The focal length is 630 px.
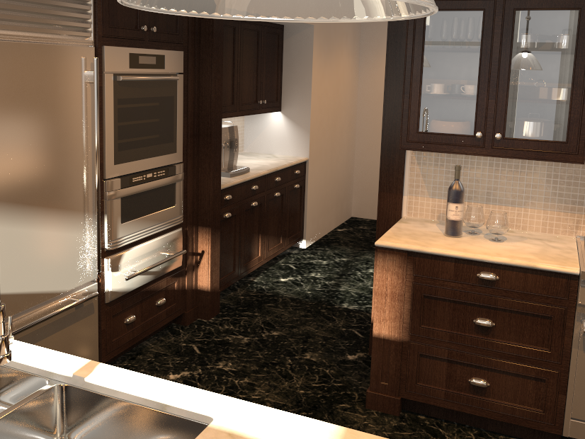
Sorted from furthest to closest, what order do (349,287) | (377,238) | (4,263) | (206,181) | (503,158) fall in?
(349,287) > (206,181) > (377,238) > (503,158) > (4,263)

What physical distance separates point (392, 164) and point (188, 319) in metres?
1.76

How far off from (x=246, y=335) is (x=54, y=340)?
138 centimetres

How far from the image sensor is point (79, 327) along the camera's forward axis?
3.31 meters

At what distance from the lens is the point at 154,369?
12.2ft

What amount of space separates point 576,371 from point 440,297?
67cm

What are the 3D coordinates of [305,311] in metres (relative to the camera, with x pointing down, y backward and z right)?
(0.67, -4.66, 0.10)

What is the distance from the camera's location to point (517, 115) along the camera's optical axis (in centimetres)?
311

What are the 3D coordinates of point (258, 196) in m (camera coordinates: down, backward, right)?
(-0.19, -5.13, -0.28)

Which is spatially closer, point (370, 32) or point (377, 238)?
point (377, 238)

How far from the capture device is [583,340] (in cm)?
290

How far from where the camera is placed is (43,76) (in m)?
2.81

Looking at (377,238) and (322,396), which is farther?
(377,238)

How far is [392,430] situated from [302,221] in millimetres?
3128

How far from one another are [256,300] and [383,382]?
1.68m

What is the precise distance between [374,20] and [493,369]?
272cm

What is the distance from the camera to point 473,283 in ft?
10.0

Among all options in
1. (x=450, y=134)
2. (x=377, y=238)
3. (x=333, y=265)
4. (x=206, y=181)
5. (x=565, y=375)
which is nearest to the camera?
(x=565, y=375)

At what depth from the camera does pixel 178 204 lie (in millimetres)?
3991

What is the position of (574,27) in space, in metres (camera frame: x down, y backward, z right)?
(-0.91, -2.93, 1.34)

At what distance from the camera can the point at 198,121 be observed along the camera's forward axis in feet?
13.5

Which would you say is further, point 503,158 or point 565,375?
point 503,158

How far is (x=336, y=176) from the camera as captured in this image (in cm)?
690
